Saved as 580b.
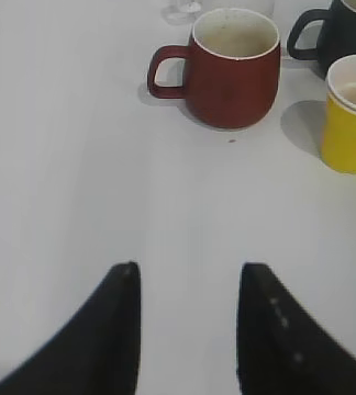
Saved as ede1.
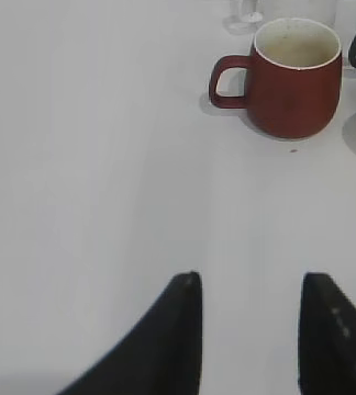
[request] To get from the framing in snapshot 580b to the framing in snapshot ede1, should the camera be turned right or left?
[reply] Left.
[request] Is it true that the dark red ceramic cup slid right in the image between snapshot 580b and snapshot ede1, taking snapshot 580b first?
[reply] Yes.
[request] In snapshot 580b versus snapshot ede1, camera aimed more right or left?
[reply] Right.
